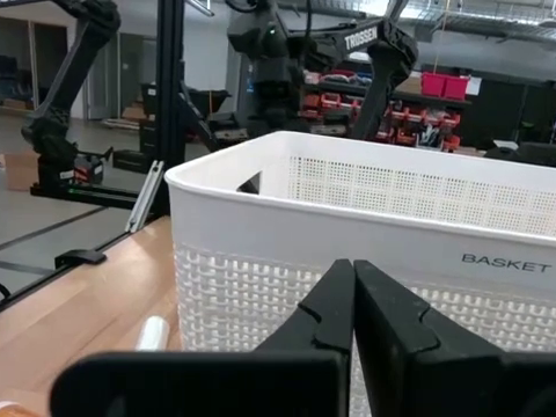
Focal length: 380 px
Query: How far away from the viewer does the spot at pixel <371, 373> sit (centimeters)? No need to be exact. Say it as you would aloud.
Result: eight centimetres
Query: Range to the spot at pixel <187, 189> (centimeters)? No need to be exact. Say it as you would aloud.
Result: fourteen centimetres
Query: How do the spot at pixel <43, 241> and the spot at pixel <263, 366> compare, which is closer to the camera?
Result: the spot at pixel <263, 366>
